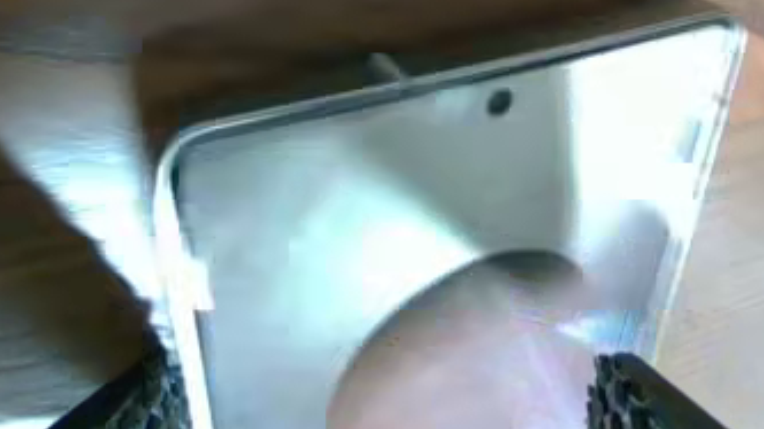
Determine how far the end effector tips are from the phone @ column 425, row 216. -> 2.6 centimeters
